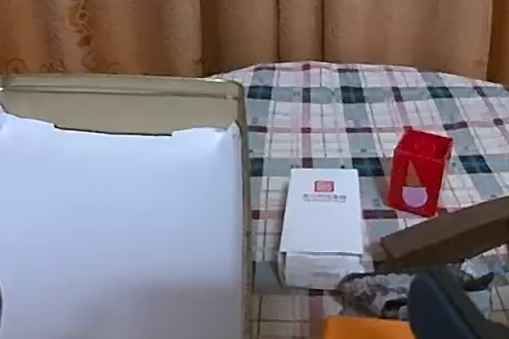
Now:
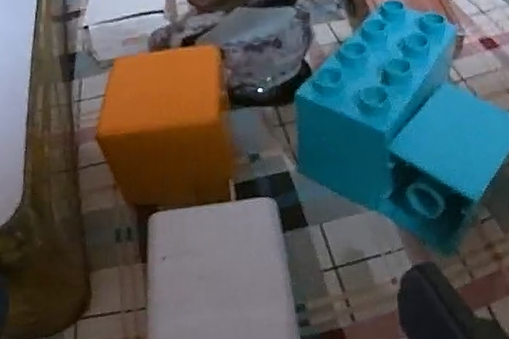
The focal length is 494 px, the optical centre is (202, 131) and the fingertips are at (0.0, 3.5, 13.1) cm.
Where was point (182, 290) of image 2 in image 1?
out of view
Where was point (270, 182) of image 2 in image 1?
out of view
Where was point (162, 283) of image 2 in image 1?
out of view
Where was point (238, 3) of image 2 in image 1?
[426, 259]
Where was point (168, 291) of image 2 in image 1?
out of view
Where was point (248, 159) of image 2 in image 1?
out of view
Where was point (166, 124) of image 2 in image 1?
out of view
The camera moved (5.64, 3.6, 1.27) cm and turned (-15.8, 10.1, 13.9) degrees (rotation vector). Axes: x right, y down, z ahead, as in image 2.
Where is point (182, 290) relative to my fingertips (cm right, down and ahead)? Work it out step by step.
Match in image 1: out of view, so can't triangulate
Estimated depth: about 12.6 cm
Right of the camera = (x - centre x) * depth / focal length = (182 - 202) * 12.6 / 494 = -0.5 cm
Down from the camera = (y - centre y) * depth / focal length = (290 - 131) * 12.6 / 494 = 4.1 cm
From the fingertips = (right, down, depth) - fingertips = (-0.5, 4.1, 12.6) - (0.0, 3.5, 13.1) = (-0.5, 0.6, -0.5) cm
If I closed now, would that point be between the fingertips? yes
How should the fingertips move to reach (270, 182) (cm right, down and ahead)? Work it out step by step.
Match in image 1: out of view, so can't triangulate
Estimated depth: about 17.3 cm
Right of the camera = (x - centre x) * depth / focal length = (270 - 202) * 17.3 / 494 = 2.4 cm
Down from the camera = (y - centre y) * depth / focal length = (182 - 131) * 17.3 / 494 = 1.8 cm
From the fingertips = (right, down, depth) - fingertips = (2.4, 1.8, 17.3) - (0.0, 3.5, 13.1) = (2.4, -1.7, 4.2) cm
If I closed now, would that point be between the fingertips? no
